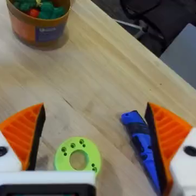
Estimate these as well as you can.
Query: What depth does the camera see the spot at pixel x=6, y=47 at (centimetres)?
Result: 45.6cm
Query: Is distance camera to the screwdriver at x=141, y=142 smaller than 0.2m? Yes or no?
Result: no
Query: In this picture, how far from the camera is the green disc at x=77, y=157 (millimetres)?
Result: 382mm
